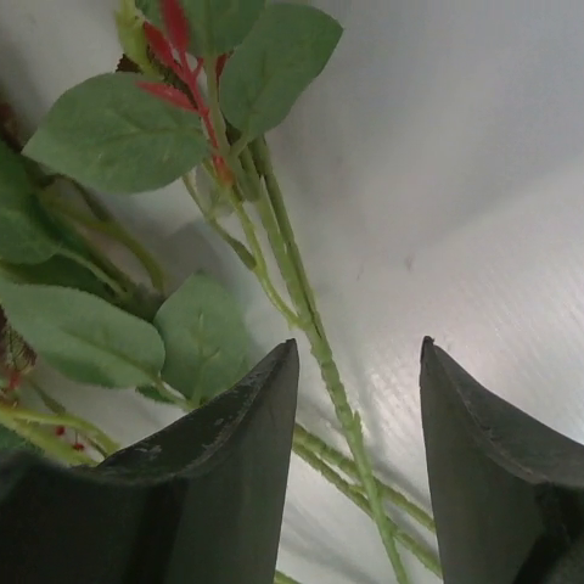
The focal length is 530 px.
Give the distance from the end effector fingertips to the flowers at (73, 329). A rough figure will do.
9 cm from the fingertips.

